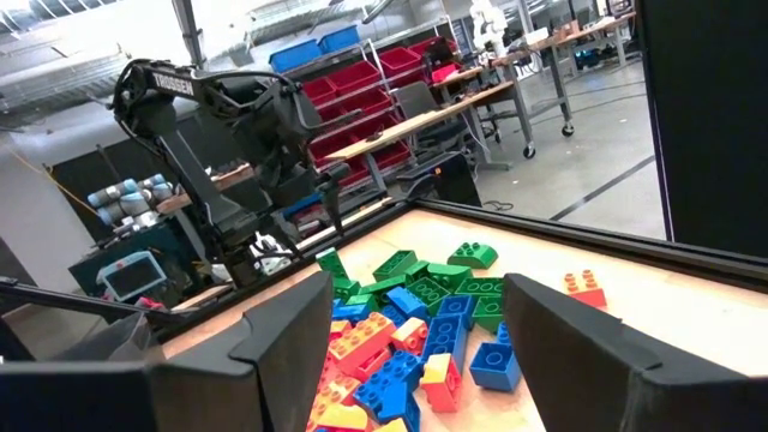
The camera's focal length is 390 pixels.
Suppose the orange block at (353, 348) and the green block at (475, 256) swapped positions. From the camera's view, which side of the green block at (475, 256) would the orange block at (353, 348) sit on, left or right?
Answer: Right
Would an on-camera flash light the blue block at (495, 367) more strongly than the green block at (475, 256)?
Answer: Yes
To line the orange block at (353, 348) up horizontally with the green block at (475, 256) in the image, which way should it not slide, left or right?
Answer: Left
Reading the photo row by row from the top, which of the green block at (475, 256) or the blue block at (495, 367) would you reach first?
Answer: The green block
